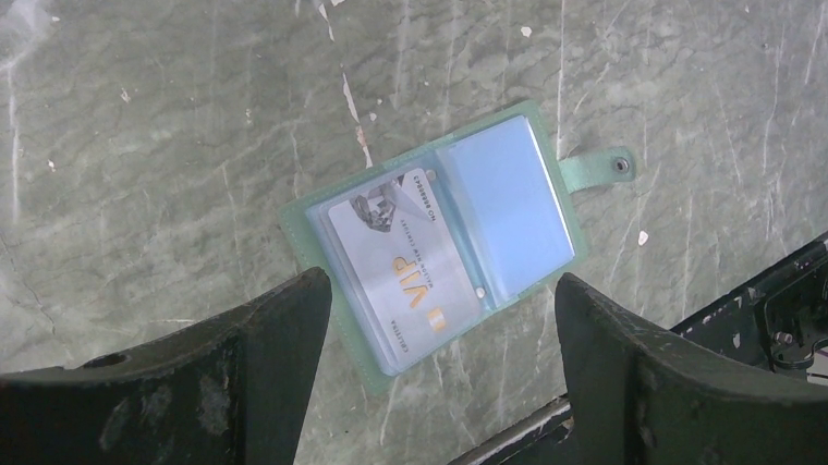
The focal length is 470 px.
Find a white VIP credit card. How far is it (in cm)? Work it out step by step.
Position in the image: (389, 220)
Opposite edges: (369, 191), (434, 348)
Span in pixels = √((434 − 369)² + (348 − 191)²) = 170 px
Real span ≈ 8.7 cm
Depth = focal length × real span / span in pixels = 470 × 8.7 / 170 = 24.1 cm
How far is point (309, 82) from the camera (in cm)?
22.7
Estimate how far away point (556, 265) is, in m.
0.283
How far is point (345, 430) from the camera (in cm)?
23.8
